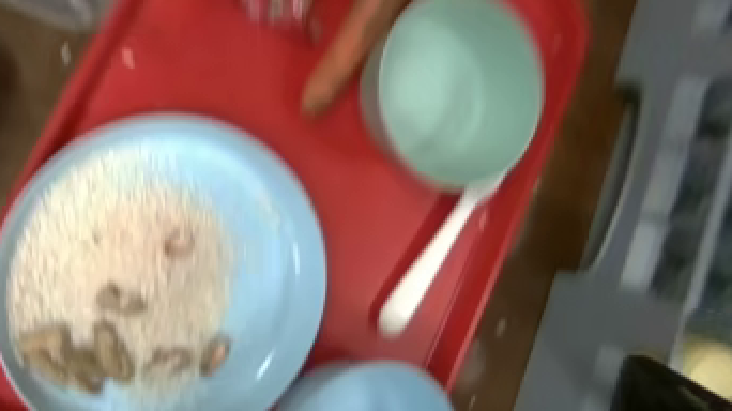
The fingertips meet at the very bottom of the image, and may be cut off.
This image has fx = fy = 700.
**Question:** What is the remaining forward travel for the fingers to reach the pale blue plate at [210, 157]? Round it. Write numbers in words.
**Answer:** Twenty-eight centimetres.

**Question:** Does the pale blue plate at [210, 157] lie left or right of the jaws?
**Answer:** Left.

